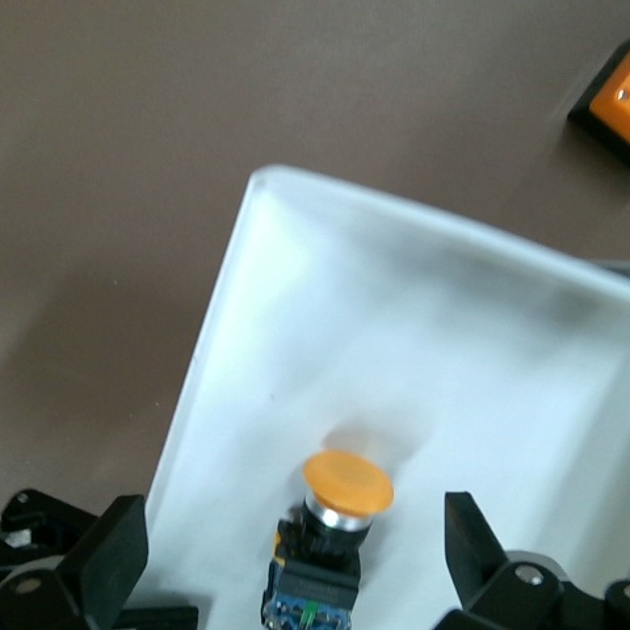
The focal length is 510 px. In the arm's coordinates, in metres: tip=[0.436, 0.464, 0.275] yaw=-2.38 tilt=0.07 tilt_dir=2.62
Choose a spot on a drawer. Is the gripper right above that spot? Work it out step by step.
Drawer: pixel (301, 330)
Spot straight below the gripper: (299, 429)
Offset right in the picture ≈ 0.001 m
Offset up in the picture ≈ 0.045 m
Picture right, in the arm's axes = (cos(yaw), sin(yaw)) = (cos(-2.38), sin(-2.38)) = (-0.724, -0.690)
Picture up, in the arm's axes = (-sin(yaw), cos(yaw)) = (0.690, -0.724)
Move = offset right * picture right + offset up * picture up = 0.001 * (-0.724, -0.690) + 0.045 * (0.690, -0.724) = (0.030, -0.033) m
New position = tip + move = (0.436, 0.464) + (0.030, -0.033) = (0.466, 0.431) m
Distance to move = sqrt(0.030^2 + (-0.033)^2) = 0.045 m
Lined up (within 0.02 m)? 0.045 >= 0.02, so no
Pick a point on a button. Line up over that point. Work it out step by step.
Button: pixel (345, 487)
Spot straight below the gripper: (299, 429)
Offset right in the picture ≈ 0.018 m
Offset up in the picture ≈ -0.012 m
Picture right, in the arm's axes = (cos(yaw), sin(yaw)) = (cos(-2.38), sin(-2.38)) = (-0.724, -0.690)
Picture up, in the arm's axes = (-sin(yaw), cos(yaw)) = (0.690, -0.724)
Move = offset right * picture right + offset up * picture up = 0.018 * (-0.724, -0.690) + (-0.012) * (0.690, -0.724) = (-0.021, -0.004) m
New position = tip + move = (0.436, 0.464) + (-0.021, -0.004) = (0.415, 0.460) m
Distance to move = sqrt((-0.021)^2 + (-0.004)^2) = 0.021 m
Lined up before the move (within 0.02 m)? 0.021 >= 0.02, so no
